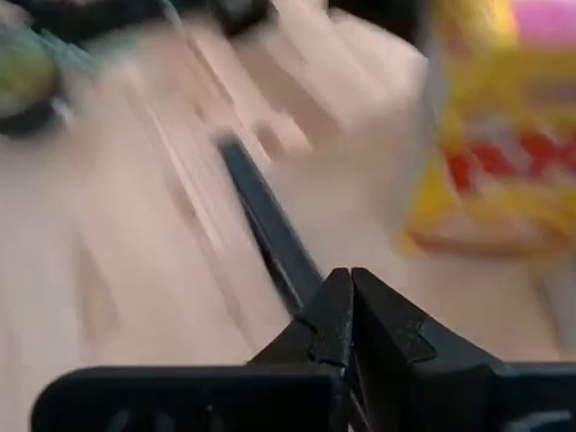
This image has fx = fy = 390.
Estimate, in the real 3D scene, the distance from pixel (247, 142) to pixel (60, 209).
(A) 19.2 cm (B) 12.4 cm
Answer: (A) 19.2 cm
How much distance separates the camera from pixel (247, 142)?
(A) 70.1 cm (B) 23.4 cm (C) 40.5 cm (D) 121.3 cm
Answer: (C) 40.5 cm
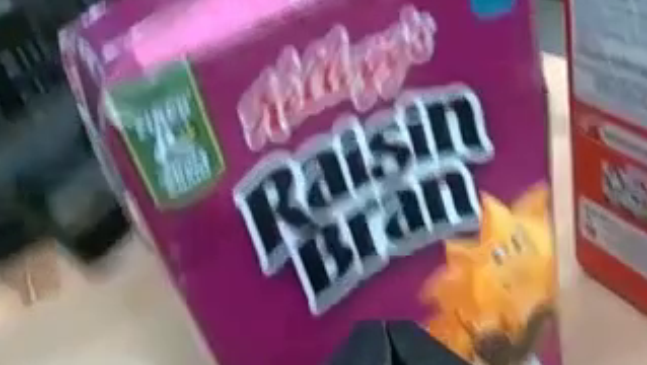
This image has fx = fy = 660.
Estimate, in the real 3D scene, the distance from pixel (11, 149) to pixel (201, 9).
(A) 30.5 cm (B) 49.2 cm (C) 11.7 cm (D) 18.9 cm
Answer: (C) 11.7 cm
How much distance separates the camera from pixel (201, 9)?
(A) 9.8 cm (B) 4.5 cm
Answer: (A) 9.8 cm
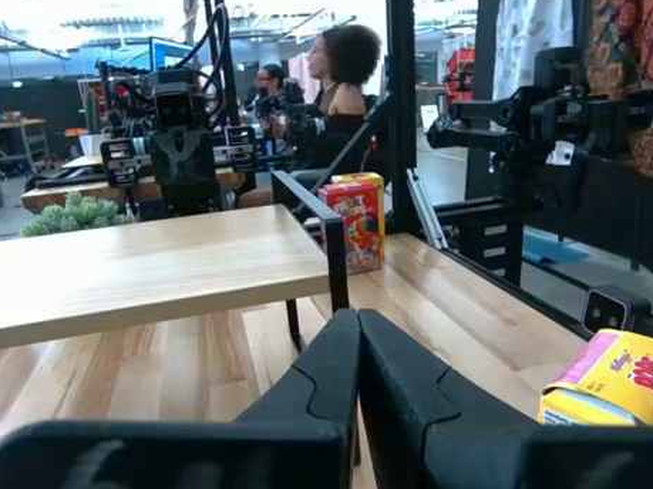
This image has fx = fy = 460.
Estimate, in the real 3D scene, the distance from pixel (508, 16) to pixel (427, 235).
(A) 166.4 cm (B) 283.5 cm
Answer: (B) 283.5 cm
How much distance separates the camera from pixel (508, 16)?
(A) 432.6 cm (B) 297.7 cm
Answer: (B) 297.7 cm
